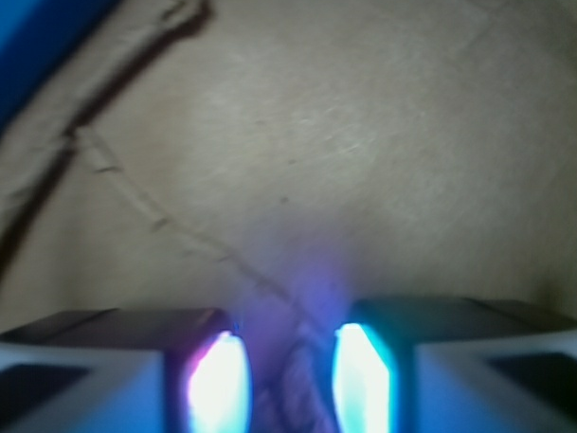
I want to know how far point x=74, y=250 is from the camera.
(1) 12.2 centimeters
(2) 6.6 centimeters
(3) 22.5 centimeters
Answer: (2)
So how far away from us is the brown paper at x=365, y=131 in this picture?
(1) 6.3 centimeters
(2) 4.2 centimeters
Answer: (1)
Distance from point x=251, y=76 to the brown paper at x=365, y=131?
(1) 5.3 centimeters
(2) 2.6 centimeters
Answer: (2)
Estimate how far from the lens point x=171, y=171 is.
(1) 4.5 centimeters
(2) 9.3 centimeters
(3) 6.5 centimeters
Answer: (3)
Point x=74, y=198 closer than 10 centimeters to the lens?
(1) Yes
(2) No
Answer: (1)
dist point x=171, y=171 to point x=564, y=165?
(1) 16.4 centimeters
(2) 8.1 centimeters
Answer: (2)
